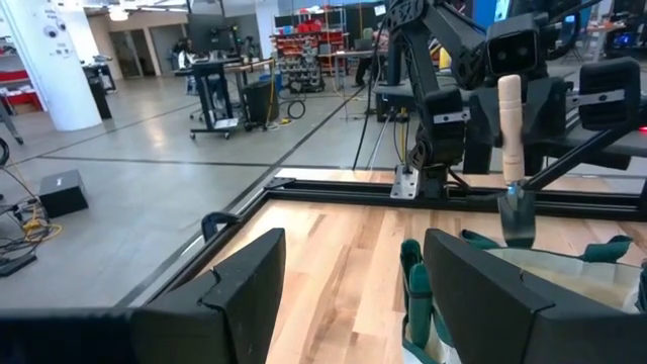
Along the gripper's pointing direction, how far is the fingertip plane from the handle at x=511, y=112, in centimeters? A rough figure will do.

19 centimeters

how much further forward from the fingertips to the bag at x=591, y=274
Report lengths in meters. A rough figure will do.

0.16 meters

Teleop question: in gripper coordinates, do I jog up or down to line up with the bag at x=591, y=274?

down

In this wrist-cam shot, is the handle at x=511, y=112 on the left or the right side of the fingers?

right

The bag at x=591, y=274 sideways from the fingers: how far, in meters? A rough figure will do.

right 0.23 meters

